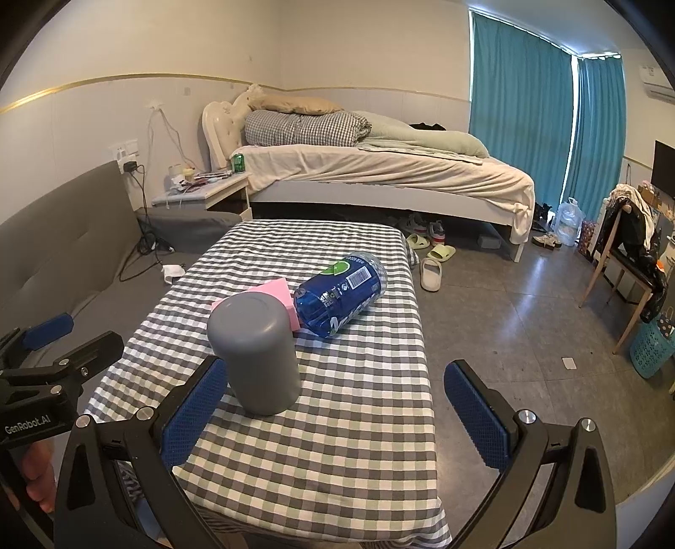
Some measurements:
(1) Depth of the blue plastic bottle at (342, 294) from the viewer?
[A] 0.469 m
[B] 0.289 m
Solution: B
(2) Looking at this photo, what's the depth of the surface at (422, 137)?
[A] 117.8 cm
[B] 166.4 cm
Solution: B
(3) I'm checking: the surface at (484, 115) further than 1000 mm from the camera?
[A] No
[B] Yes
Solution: B
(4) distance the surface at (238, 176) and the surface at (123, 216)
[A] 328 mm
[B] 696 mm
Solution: B
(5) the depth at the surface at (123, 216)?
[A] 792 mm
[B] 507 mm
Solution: A
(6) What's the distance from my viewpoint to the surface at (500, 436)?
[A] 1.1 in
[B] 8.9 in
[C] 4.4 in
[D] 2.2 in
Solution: D
